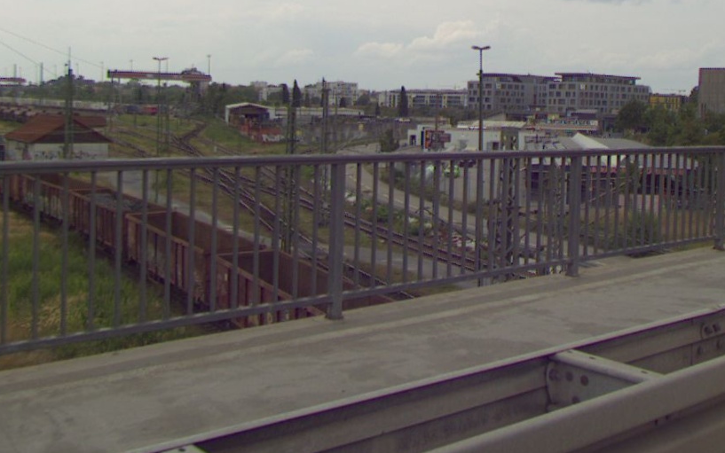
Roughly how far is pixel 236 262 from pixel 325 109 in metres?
31.5

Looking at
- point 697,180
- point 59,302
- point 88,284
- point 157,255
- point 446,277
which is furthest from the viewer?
point 446,277

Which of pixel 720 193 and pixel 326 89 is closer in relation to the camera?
pixel 720 193

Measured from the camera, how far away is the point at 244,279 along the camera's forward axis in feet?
116

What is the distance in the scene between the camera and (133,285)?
47.8 meters

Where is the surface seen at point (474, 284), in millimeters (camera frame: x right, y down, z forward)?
(6254, 2994, 48985)

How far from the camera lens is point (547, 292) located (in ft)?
131

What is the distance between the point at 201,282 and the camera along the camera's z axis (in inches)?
1592

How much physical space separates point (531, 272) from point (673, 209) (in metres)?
45.4

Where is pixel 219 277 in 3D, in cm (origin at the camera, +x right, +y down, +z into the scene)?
(-592, 200, 3816)

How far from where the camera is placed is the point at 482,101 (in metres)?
43.6

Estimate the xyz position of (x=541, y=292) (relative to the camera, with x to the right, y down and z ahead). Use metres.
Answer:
(8.16, 2.82, 39.85)

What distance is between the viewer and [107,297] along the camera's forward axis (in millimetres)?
39981

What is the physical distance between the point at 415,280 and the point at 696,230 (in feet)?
131

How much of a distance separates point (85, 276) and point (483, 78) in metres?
22.3

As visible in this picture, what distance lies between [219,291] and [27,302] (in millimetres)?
8073

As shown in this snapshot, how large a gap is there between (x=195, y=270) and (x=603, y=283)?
22243mm

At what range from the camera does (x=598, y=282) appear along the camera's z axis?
1919 inches

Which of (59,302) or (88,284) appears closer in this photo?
(59,302)

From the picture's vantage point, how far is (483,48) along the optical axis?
43130 millimetres

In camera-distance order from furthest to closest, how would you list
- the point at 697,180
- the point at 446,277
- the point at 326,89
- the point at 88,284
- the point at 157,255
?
the point at 326,89 → the point at 446,277 → the point at 157,255 → the point at 88,284 → the point at 697,180

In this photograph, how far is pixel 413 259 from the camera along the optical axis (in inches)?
2211

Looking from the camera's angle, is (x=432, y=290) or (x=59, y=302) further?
(x=432, y=290)
